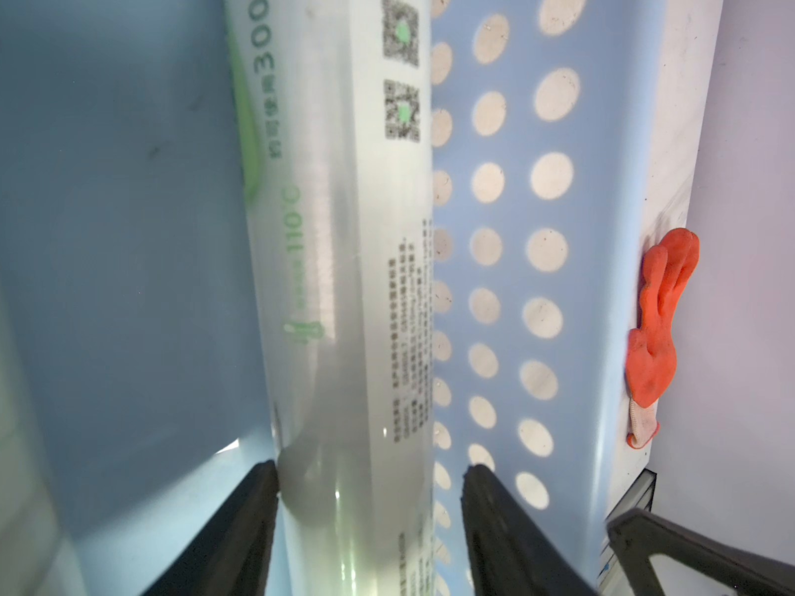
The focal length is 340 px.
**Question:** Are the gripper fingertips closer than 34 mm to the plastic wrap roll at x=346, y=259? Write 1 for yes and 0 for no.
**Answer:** 0

